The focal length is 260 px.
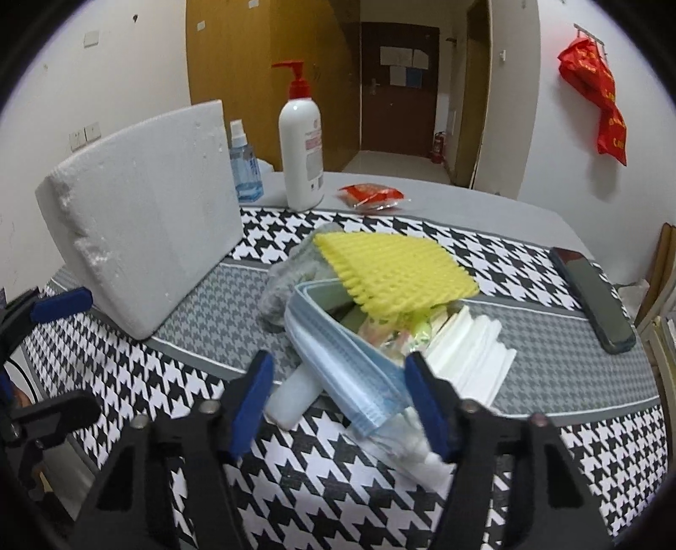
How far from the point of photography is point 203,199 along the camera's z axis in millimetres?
203

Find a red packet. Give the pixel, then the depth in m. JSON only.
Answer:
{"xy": [371, 195], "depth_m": 0.304}

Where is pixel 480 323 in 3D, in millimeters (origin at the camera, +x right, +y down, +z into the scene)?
(104, 26, 168)

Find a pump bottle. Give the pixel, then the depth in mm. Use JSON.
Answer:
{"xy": [301, 138], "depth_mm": 261}

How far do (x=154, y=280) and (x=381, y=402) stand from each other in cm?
19.0

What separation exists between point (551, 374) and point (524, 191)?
1.20 metres

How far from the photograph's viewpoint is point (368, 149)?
11.126 ft

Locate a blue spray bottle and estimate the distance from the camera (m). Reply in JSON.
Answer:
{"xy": [242, 164], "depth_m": 0.331}

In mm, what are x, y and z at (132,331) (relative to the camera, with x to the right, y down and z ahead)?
(-172, 36, 163)

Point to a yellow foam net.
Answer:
(392, 271)

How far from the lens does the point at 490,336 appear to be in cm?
16.1

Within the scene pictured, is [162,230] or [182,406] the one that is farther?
[162,230]

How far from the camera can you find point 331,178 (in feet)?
1.37

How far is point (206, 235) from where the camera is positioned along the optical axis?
0.22 metres

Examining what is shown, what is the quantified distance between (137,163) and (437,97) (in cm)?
378.4

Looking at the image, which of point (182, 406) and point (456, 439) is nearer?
point (456, 439)

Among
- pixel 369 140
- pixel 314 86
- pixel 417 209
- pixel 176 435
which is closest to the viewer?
pixel 176 435

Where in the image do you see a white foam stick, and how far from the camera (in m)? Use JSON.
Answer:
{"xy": [291, 398], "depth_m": 0.138}

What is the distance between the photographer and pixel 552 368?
146 millimetres

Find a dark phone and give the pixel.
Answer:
[591, 297]

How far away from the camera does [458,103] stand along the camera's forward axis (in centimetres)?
206.4

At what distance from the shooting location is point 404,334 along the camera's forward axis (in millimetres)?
145

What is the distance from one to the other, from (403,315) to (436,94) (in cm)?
377.7
